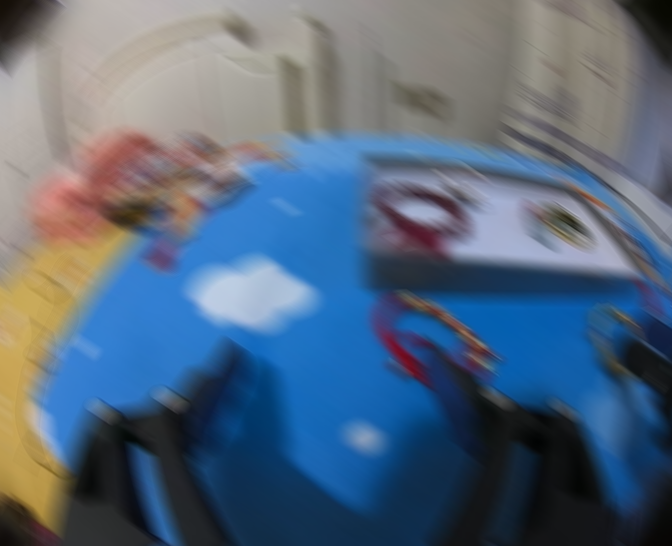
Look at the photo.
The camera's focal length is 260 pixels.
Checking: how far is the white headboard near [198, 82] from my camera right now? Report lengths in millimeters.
730
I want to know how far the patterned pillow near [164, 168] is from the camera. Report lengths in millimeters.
568
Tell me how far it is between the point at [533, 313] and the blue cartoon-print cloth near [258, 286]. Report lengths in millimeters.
188
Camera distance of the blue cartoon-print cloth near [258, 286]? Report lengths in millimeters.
172
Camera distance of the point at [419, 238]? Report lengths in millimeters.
161
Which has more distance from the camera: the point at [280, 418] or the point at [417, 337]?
point at [417, 337]
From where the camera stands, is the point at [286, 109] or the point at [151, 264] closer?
point at [151, 264]
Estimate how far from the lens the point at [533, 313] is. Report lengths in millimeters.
138
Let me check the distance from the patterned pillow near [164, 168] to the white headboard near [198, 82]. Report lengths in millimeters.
500
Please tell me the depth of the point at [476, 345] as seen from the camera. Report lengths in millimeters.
126
